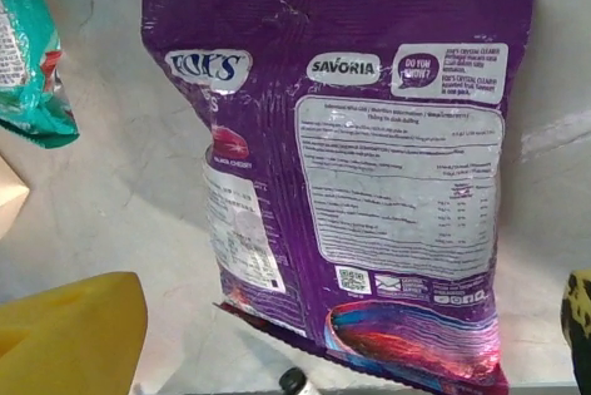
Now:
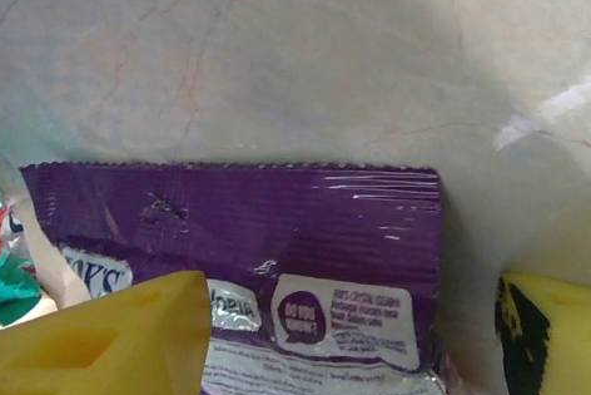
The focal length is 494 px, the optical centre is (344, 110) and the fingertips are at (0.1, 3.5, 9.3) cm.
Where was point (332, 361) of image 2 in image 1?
[432, 102]
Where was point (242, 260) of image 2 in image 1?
[366, 39]
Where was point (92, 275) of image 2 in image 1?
[210, 60]
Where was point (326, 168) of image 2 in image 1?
out of view
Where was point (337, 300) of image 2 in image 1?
[449, 54]
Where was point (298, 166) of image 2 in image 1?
out of view
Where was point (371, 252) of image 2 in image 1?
[479, 25]
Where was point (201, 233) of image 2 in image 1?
[328, 26]
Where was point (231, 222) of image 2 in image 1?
[358, 17]
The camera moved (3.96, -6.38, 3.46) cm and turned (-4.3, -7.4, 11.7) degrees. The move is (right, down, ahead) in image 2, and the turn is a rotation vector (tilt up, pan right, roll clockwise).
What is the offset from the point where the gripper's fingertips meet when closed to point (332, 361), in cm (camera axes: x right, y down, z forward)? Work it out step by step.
Same point in image 1: (432, 102)
Lens distortion: small
Without the rotation = (432, 102) rotated by (4.3, 7.4, -11.7) degrees = (493, 39)
Parallax in y = 39 - 361 = -322 px
Pixels from centre = 39 - 110 = -71 px
Depth = (focal length * move down - pixels from centre * move ahead) / parallax = (494 * (-6.38) - (-71) * 3.46) / (-322) = (-3151.72 - (-245.66)) / (-322) = -2906.06 / (-322) = 9.0 cm
Right of the camera = (x - centre x) * depth / focal length = (332 - 344) * 9.0 / 494 = -0.2 cm
Down from the camera = (y - centre y) * depth / focal length = (361 - 110) * 9.0 / 494 = 4.6 cm
Offset = (right, down, depth) - fingertips = (-0.2, 4.6, 9.0) - (0.1, 3.5, 9.3) = (-0.3, 1.1, -0.3) cm
Between the fingers? yes
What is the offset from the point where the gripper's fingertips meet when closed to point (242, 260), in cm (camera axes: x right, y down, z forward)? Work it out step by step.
Same point in image 1: (366, 39)
Lens distortion: small
Without the rotation = (366, 39) rotated by (4.3, 7.4, -11.7) degrees = (412, -10)
Parallax in y = -10 - 260 = -270 px
Pixels from centre = -10 - 110 = -120 px
Depth = (focal length * move down - pixels from centre * move ahead) / parallax = (494 * (-6.38) - (-120) * 3.46) / (-270) = (-3151.72 - (-415.2)) / (-270) = -2736.52 / (-270) = 10.1 cm
Right of the camera = (x - centre x) * depth / focal length = (242 - 344) * 10.1 / 494 = -2.1 cm
Down from the camera = (y - centre y) * depth / focal length = (260 - 110) * 10.1 / 494 = 3.1 cm
Offset = (right, down, depth) - fingertips = (-2.1, 3.1, 10.1) - (0.1, 3.5, 9.3) = (-2.2, -0.4, 0.8) cm
Between the fingers? maybe
